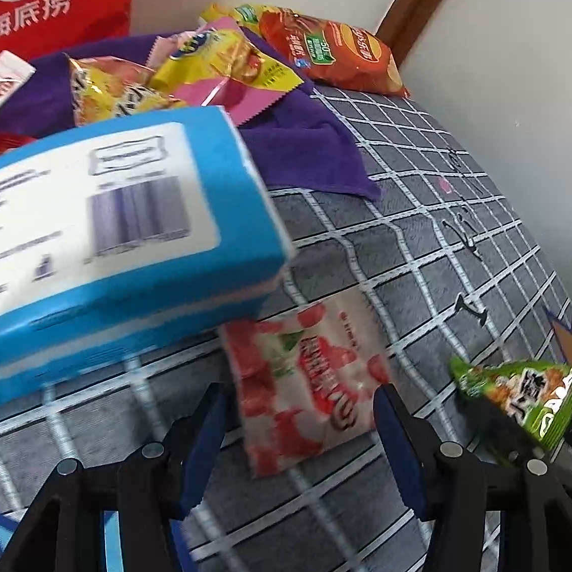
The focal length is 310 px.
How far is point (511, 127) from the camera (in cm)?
35.3
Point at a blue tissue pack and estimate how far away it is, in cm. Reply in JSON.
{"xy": [100, 244], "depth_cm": 7.3}
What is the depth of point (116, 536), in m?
0.080
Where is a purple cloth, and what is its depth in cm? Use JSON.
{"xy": [298, 144], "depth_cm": 16.3}
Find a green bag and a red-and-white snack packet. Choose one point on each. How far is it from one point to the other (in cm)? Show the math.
Green bag: pixel (541, 393), depth ~ 12.1 cm
Red-and-white snack packet: pixel (309, 371), depth ~ 12.8 cm
Difference in the image plane ~ 12.2 cm
Depth difference = 12.8 - 12.1 = 0.7 cm
Straight-line distance = sqrt(difference in the image plane**2 + depth difference**2) = sqrt(12.2**2 + 0.7**2) = 12.2 cm
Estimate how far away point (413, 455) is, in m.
0.075
